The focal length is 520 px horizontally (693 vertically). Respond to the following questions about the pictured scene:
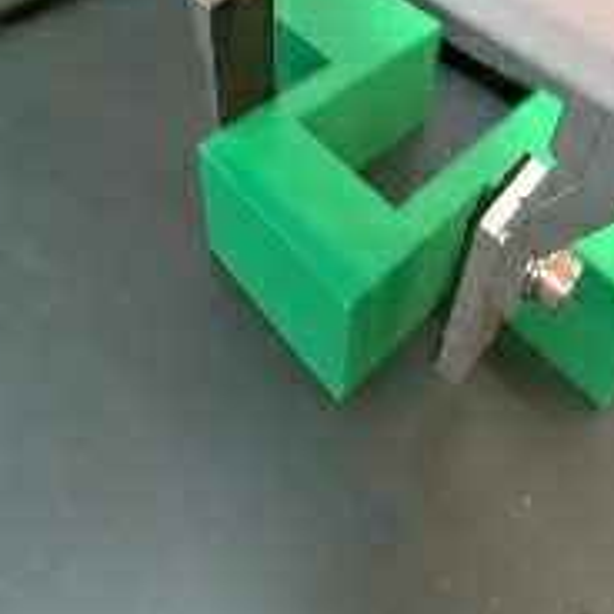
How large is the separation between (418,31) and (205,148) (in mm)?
89

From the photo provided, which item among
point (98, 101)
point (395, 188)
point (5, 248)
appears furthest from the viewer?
point (98, 101)

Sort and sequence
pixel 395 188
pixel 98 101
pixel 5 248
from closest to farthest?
pixel 5 248, pixel 395 188, pixel 98 101

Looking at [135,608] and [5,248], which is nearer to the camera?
[135,608]

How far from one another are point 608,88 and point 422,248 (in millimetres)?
73

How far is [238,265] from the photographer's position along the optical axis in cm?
15.6

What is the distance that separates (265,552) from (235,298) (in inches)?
2.40

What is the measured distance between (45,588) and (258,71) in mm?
119

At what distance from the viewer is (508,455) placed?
136mm

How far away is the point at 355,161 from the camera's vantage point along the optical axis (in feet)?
0.623

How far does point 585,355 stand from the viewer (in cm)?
14.2

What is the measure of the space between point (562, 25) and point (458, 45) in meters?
0.178

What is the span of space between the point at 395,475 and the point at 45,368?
0.323 feet

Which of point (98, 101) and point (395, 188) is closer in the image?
point (395, 188)

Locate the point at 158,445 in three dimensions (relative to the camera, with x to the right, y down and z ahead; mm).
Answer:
(-38, 27, 134)

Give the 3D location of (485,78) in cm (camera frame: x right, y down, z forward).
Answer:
(7.7, -7.4, 22.8)

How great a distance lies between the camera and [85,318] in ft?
0.506

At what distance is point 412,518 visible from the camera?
12.6cm

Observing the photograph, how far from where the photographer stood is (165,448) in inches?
5.25

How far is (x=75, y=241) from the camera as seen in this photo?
171 mm

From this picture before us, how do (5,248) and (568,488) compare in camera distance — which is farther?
(5,248)

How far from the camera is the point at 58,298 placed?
15.8 centimetres

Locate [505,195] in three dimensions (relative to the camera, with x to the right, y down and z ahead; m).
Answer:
(0.040, -0.017, 0.107)
